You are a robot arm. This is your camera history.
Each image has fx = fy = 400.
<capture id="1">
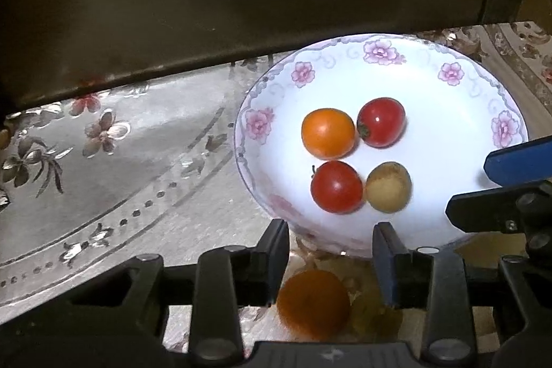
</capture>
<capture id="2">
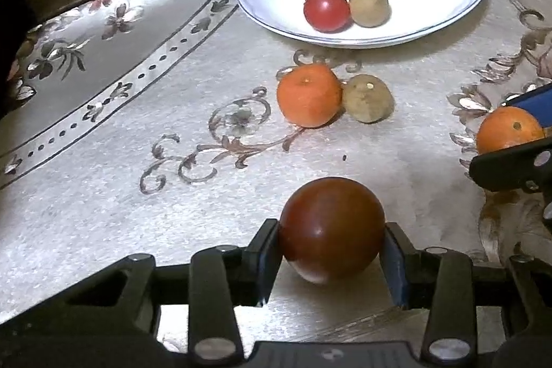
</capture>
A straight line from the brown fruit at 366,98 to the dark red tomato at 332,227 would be 8.8 cm long.
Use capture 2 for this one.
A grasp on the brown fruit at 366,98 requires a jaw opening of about 2.5 cm.
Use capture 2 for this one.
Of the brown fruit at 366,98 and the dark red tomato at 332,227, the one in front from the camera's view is the dark red tomato.
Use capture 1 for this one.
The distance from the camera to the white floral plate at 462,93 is 27.4 cm.
